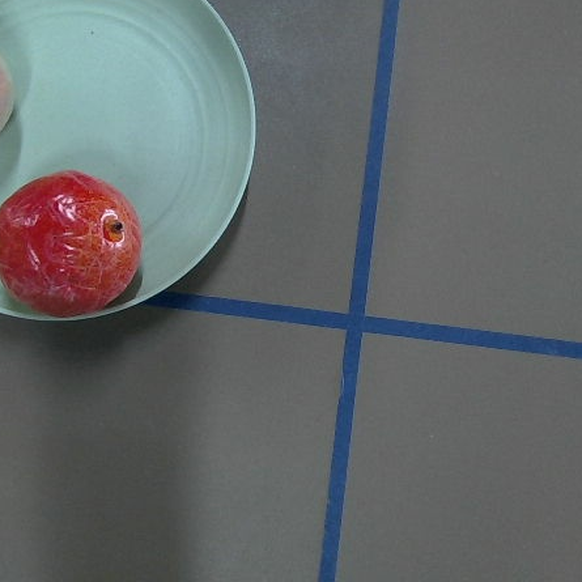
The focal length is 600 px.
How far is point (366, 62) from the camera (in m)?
0.396
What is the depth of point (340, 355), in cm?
38.1
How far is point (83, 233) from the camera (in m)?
0.309
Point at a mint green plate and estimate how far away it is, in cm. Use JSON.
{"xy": [135, 94], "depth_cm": 38.7}
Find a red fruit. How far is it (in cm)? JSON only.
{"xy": [66, 238], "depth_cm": 30.7}
